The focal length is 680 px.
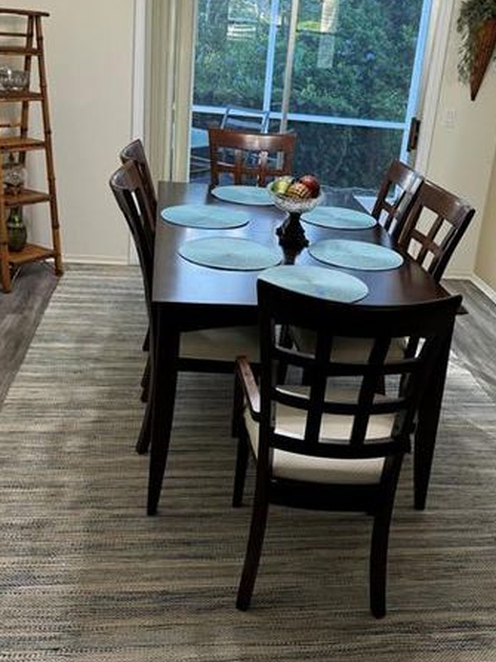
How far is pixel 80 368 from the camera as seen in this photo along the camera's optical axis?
3163 mm

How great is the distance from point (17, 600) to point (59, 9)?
3279 millimetres

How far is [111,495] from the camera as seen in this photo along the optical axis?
7.78 ft

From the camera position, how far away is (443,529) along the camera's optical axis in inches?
90.8

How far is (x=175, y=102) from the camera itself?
419 centimetres

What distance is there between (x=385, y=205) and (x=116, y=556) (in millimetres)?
1908

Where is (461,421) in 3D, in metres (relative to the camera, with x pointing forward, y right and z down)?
(2.95, 0.93, 0.39)

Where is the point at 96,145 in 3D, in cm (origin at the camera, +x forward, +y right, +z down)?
(423, -94, -116)

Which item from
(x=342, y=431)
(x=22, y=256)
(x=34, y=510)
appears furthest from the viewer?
(x=22, y=256)

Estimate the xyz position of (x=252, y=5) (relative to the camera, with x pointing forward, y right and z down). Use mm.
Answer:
(4122, 23, -2064)

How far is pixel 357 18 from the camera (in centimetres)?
420

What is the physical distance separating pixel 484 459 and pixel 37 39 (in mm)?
3135

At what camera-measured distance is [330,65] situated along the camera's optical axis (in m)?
4.29

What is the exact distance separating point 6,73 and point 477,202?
3079 mm

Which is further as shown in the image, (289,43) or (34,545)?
(289,43)

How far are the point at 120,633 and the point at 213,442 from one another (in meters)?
0.91

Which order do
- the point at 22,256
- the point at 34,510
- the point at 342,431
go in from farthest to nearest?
the point at 22,256 > the point at 34,510 > the point at 342,431

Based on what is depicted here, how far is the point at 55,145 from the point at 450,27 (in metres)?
2.61

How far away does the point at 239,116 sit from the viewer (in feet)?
14.5

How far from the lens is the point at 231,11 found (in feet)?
13.6

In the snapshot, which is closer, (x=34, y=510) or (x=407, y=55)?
(x=34, y=510)

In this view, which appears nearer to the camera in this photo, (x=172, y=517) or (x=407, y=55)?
(x=172, y=517)

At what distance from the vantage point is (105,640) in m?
1.85
